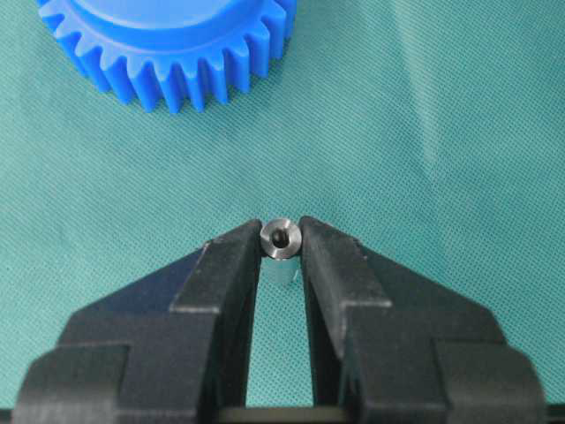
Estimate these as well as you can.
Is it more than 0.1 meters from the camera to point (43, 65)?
yes
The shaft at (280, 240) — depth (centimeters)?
16.0 centimeters from the camera.
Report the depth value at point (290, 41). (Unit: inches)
The depth is 8.0 inches.
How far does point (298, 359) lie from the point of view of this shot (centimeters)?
It's roughly 17.9 centimeters from the lens.
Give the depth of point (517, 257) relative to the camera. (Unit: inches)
It's 7.4 inches away.
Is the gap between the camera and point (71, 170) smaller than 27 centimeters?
yes
